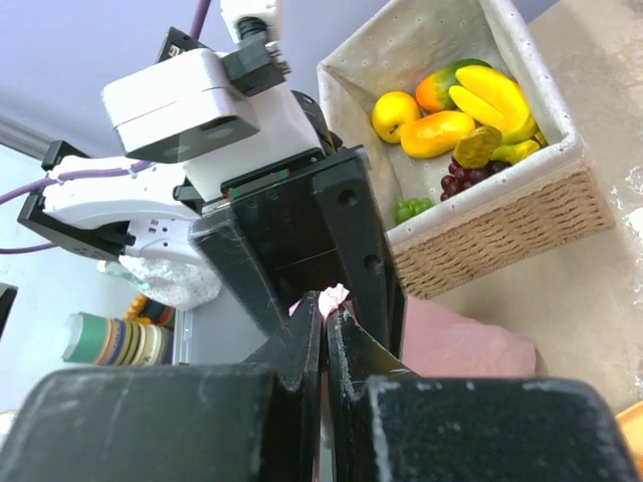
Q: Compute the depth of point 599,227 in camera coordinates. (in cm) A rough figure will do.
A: approximately 42cm
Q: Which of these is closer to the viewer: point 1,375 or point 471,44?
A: point 471,44
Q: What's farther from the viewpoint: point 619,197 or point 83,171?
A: point 619,197
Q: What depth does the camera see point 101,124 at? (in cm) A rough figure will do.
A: approximately 74cm
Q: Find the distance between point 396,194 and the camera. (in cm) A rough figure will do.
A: approximately 61cm
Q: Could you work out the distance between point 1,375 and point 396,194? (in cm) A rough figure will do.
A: approximately 111cm
